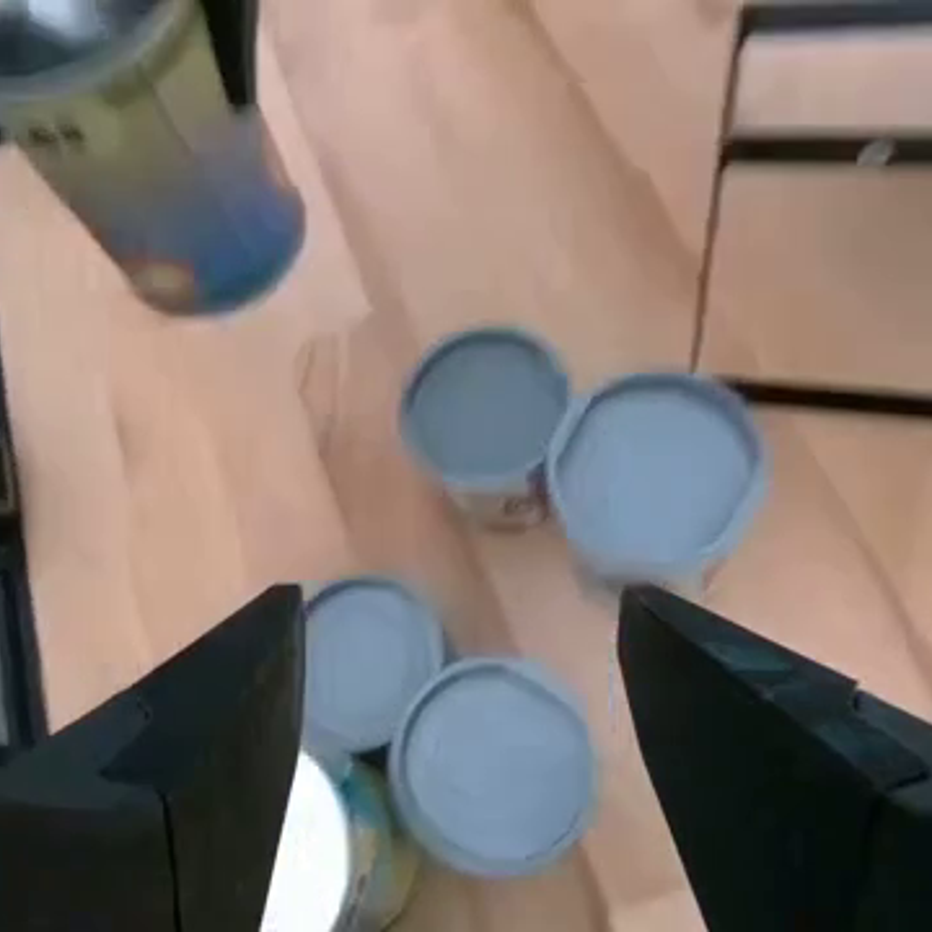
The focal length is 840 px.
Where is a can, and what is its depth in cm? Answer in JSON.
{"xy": [94, 76], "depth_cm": 19.4}
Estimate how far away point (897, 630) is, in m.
0.295
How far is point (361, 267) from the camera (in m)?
0.413
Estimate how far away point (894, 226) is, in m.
0.355
